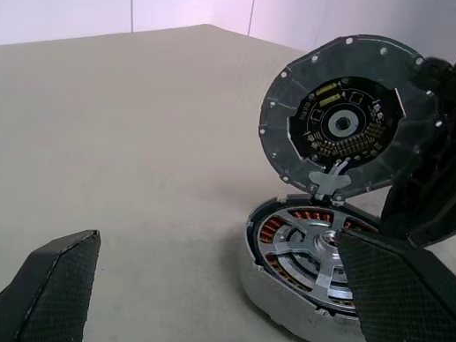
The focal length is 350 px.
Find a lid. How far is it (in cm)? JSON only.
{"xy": [344, 119], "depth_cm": 17.2}
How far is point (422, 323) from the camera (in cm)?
6.7
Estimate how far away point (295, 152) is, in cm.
19.1
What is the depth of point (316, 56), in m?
0.162
